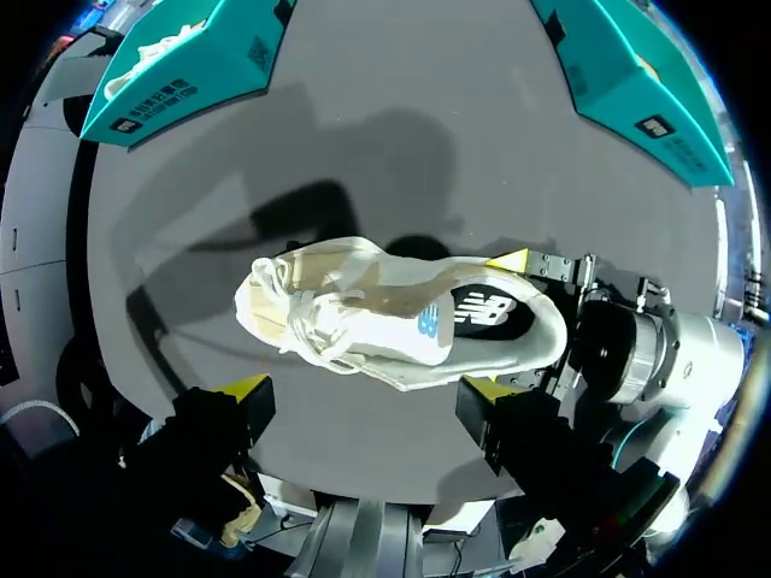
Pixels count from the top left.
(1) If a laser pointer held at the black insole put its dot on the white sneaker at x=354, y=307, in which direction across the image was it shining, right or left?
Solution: Left.
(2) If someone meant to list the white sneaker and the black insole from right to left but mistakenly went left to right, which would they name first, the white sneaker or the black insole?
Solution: The white sneaker.
